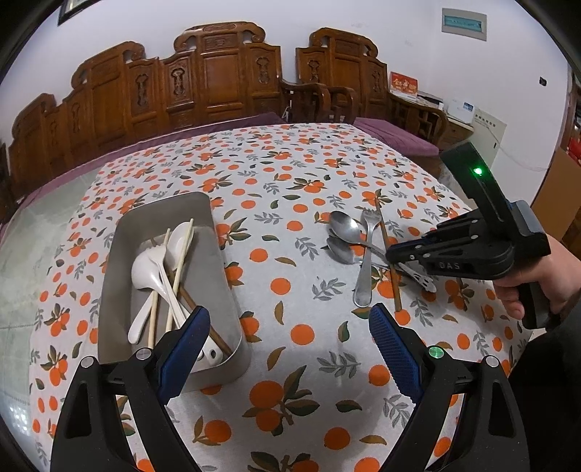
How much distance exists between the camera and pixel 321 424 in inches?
5.28

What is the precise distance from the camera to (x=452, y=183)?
1.373 meters

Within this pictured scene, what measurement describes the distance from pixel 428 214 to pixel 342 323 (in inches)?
10.62

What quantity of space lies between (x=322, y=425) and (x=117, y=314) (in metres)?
0.206

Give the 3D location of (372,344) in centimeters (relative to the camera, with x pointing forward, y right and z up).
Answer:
(18.4, 7.7, -9.1)

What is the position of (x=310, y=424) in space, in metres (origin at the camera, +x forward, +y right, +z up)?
(0.134, 0.016, -0.140)

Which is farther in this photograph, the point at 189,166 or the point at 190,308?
the point at 189,166

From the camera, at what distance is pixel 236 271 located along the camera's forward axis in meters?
0.239

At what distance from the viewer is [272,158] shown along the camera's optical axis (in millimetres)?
444

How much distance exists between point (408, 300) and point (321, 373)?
0.125 m

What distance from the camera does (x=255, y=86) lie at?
1.018 metres

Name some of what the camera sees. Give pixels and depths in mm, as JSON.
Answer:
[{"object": "metal tray", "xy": [120, 261], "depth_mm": 195}]

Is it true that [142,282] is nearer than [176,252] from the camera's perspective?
Yes

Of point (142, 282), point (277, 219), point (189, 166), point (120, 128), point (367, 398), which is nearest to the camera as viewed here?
point (367, 398)

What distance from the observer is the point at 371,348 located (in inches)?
7.16

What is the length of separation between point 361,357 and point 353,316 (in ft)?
0.140

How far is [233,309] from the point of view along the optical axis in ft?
0.671

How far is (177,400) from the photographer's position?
0.451 ft
